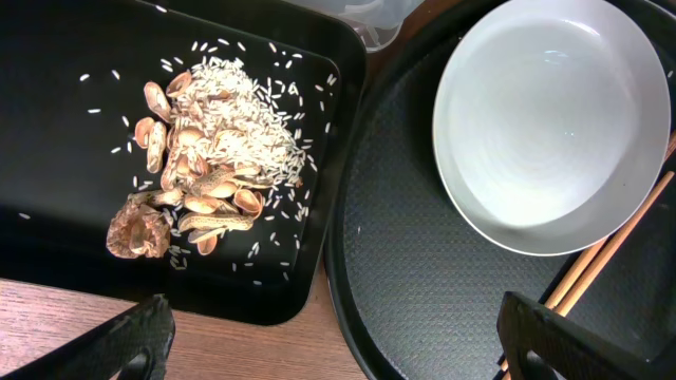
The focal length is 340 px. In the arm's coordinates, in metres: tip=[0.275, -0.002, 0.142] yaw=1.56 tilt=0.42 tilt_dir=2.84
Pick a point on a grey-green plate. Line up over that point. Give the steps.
Grey-green plate: at (549, 116)
Spot straight below the gripper: (310, 229)
Error right in the picture ≈ 0.184 m
Error up in the picture ≈ 0.083 m
Picture right, in the arm's axes = (cos(yaw), sin(yaw)) = (cos(1.56), sin(1.56)) = (0.011, 1.000)
Picture up, in the arm's axes = (-sin(yaw), cos(yaw)) = (-1.000, 0.011)
Move = error right · picture right + error up · picture up = 0.184 · (0.011, 1.000) + 0.083 · (-1.000, 0.011) = (-0.081, 0.185) m
Target = tip + move = (0.275, -0.002) + (-0.081, 0.185) = (0.194, 0.183) m
Length of the move = √((-0.081)² + 0.185²) = 0.202 m
Lined up before the move (within 0.02 m)? 0.202 ≥ 0.02, so no
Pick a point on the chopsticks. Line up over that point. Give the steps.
Chopsticks: at (612, 243)
Spot straight below the gripper: (310, 229)
Error right in the picture ≈ 0.246 m
Error up in the picture ≈ -0.016 m
Picture right, in the arm's axes = (cos(yaw), sin(yaw)) = (cos(1.56), sin(1.56)) = (0.011, 1.000)
Picture up, in the arm's axes = (-sin(yaw), cos(yaw)) = (-1.000, 0.011)
Move = error right · picture right + error up · picture up = 0.246 · (0.011, 1.000) + (-0.016) · (-1.000, 0.011) = (0.019, 0.246) m
Target = tip + move = (0.275, -0.002) + (0.019, 0.246) = (0.294, 0.244) m
Length of the move = √(0.019² + 0.246²) = 0.247 m
Lined up before the move (within 0.02 m)? 0.247 ≥ 0.02, so no
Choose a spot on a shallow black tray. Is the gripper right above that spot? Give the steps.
Shallow black tray: at (63, 63)
Spot straight below the gripper: (310, 229)
Error right in the picture ≈ -0.156 m
Error up in the picture ≈ 0.106 m
Picture right, in the arm's axes = (cos(yaw), sin(yaw)) = (cos(1.56), sin(1.56)) = (0.011, 1.000)
Picture up, in the arm's axes = (-sin(yaw), cos(yaw)) = (-1.000, 0.011)
Move = error right · picture right + error up · picture up = -0.156 · (0.011, 1.000) + 0.106 · (-1.000, 0.011) = (-0.108, -0.155) m
Target = tip + move = (0.275, -0.002) + (-0.108, -0.155) = (0.167, -0.157) m
Length of the move = √((-0.108)² + (-0.155)²) = 0.189 m
Lined up (within 0.02 m)? 0.189 ≥ 0.02, so no
